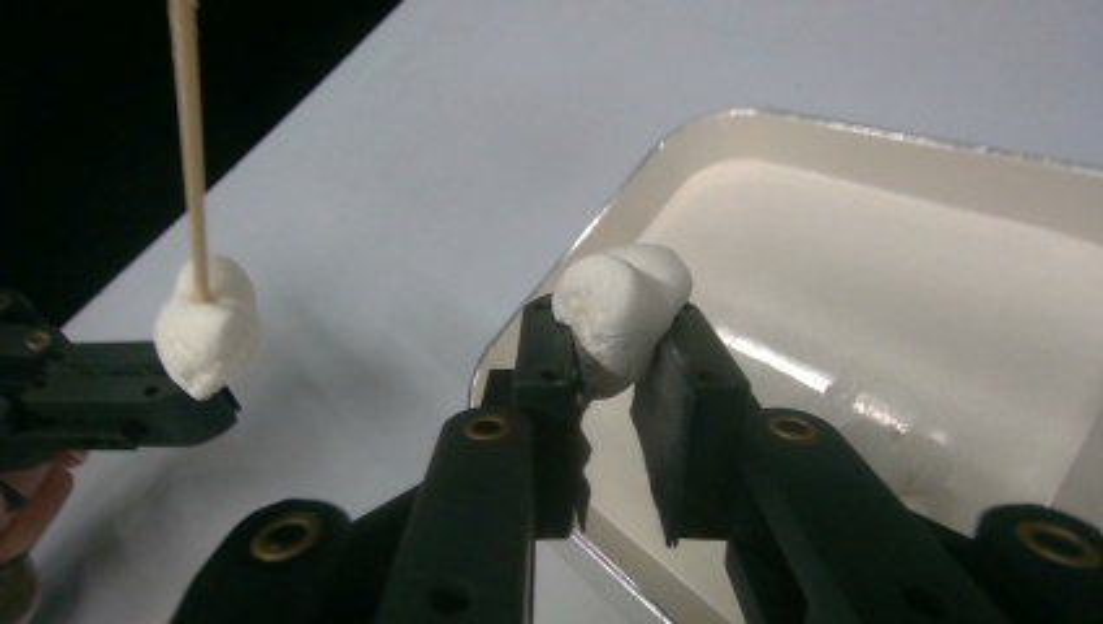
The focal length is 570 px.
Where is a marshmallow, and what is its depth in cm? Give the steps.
Pixel: (209, 331)
Endpoints: (165, 366), (249, 282)
Span in pixels = √((249 − 165)² + (366 − 282)²) = 119 px
Physical span ≈ 2.7 cm
Distance = focal length × physical span ÷ span in pixels = 570 × 2.7 ÷ 119 = 12.9 cm
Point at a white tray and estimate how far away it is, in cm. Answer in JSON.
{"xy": [890, 253], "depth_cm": 16.7}
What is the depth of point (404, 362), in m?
0.23
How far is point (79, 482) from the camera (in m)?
0.28
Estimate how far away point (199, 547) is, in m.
0.22
